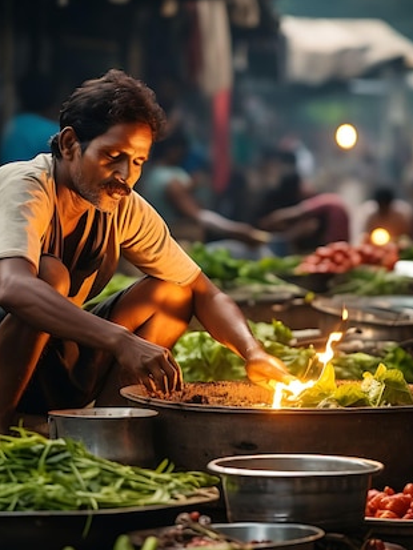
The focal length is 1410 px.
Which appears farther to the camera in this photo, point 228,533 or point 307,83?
point 307,83

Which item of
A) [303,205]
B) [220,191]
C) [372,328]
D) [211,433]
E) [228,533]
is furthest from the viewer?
[220,191]

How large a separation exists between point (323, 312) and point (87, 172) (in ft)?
10.4

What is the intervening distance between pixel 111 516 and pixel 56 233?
1.68 m

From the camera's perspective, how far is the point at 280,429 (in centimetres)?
492

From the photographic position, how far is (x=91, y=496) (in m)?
4.14

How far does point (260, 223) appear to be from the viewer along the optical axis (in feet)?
47.7

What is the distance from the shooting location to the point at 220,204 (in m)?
19.4

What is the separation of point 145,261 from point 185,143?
840cm

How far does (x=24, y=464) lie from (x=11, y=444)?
0.10 metres

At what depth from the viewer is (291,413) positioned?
193 inches

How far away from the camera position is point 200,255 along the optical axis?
380 inches

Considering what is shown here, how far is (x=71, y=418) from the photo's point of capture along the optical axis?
4.82 m

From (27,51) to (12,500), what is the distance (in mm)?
9468

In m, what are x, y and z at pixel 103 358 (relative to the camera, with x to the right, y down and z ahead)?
(-0.42, 0.34, 5.71)

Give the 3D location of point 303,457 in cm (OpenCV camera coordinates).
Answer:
(31, 59, 456)

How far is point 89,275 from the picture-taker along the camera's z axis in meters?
5.84

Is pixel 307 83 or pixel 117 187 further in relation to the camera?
pixel 307 83

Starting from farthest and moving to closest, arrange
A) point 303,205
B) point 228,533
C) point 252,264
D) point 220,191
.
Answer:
point 220,191 > point 303,205 > point 252,264 > point 228,533

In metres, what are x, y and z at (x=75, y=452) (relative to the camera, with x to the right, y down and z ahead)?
(-0.41, 0.55, 4.40)

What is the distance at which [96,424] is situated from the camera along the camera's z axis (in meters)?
4.78

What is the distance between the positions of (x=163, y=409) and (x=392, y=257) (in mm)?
6648

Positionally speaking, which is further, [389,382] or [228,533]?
[389,382]
